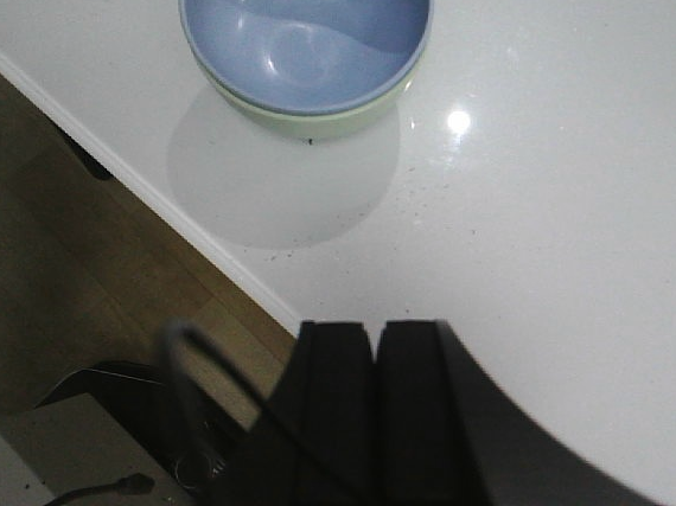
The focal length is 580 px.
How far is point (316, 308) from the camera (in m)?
0.32
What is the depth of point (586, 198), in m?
0.35
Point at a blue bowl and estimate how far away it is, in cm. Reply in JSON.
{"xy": [303, 25], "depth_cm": 37.0}
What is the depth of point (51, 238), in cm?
105.9
